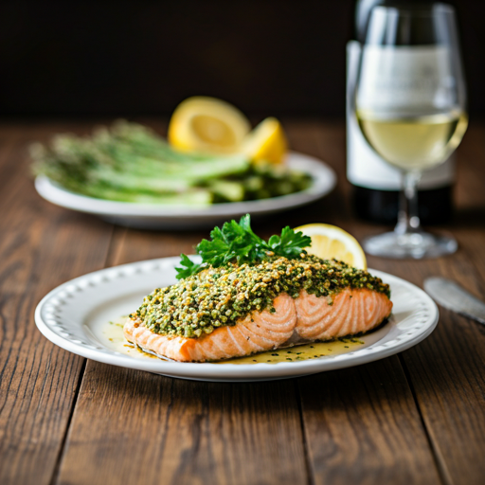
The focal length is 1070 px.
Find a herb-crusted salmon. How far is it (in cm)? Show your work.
Pixel: (257, 301)
Endpoints: (126, 322), (386, 284)
Size in the image = sqrt((386 - 126)^2 + (322 - 284)^2) = 263 px
Physical size ≈ 15.6 cm
Distance = focal length * physical size / size in the image = 1070 * 15.6 / 263 = 63.5 cm
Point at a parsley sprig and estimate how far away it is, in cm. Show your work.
Pixel: (242, 247)
Endpoints: (180, 257), (310, 238)
Size in the image = sqrt((310 - 180)^2 + (257 - 238)^2) = 131 px
Physical size ≈ 8.3 cm
Distance = focal length * physical size / size in the image = 1070 * 8.3 / 131 = 67.8 cm
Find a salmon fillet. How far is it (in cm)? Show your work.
Pixel: (272, 326)
Endpoints: (130, 341), (391, 305)
Size in the image = sqrt((391 - 130)^2 + (341 - 305)^2) = 263 px
Physical size ≈ 15.5 cm
Distance = focal length * physical size / size in the image = 1070 * 15.5 / 263 = 63.1 cm
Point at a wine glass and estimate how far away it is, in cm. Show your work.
Pixel: (410, 111)
Endpoints: (410, 257), (412, 8)
Size in the image = sqrt((412 - 410)^2 + (257 - 8)^2) = 249 px
Physical size ≈ 20.2 cm
Distance = focal length * physical size / size in the image = 1070 * 20.2 / 249 = 86.8 cm
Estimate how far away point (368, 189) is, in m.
1.01
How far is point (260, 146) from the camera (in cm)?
113.7
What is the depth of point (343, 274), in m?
0.66
